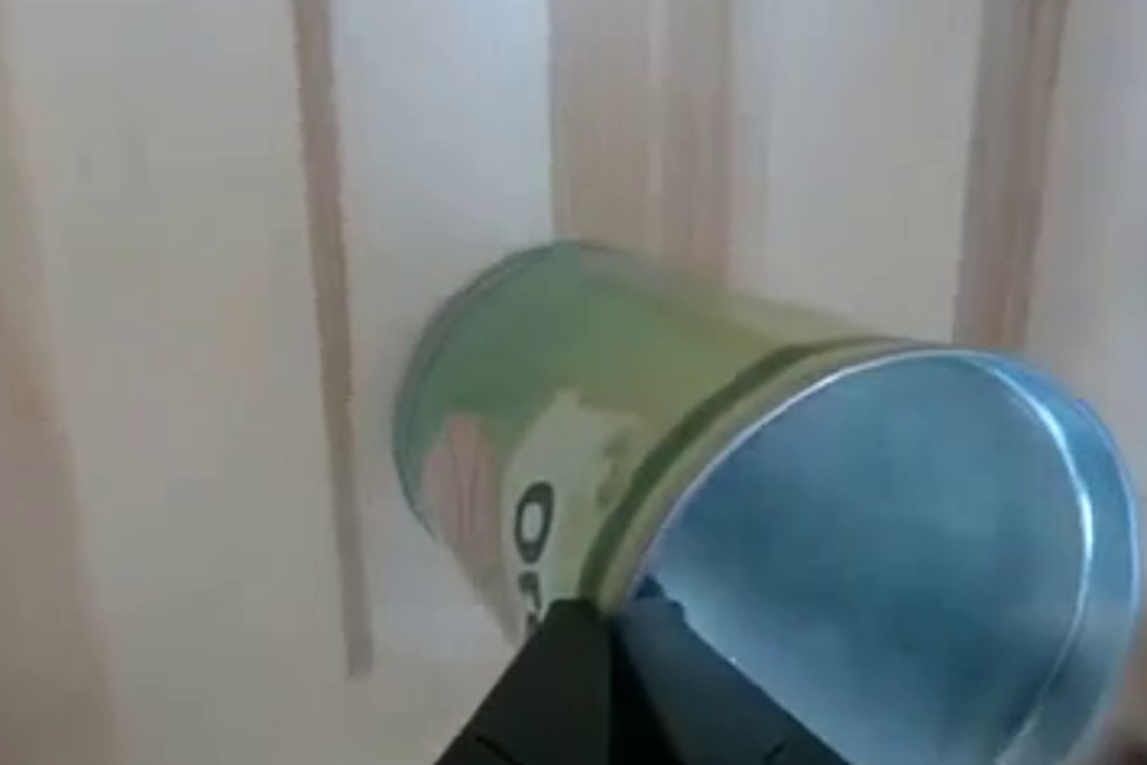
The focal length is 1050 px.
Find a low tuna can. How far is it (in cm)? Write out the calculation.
Position in the image: (853, 484)
Edge pixels: (423, 344), (1121, 655)
Apparent size = sqrt((1121 - 423)**2 + (655 - 344)**2) = 764 px
Actual size ~ 10.0 cm
Distance from the camera = focal length * actual size / apparent size = 1050 * 10.0 / 764 = 13.7 cm
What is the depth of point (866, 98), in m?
0.168
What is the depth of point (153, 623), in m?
0.153
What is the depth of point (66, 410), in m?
0.142
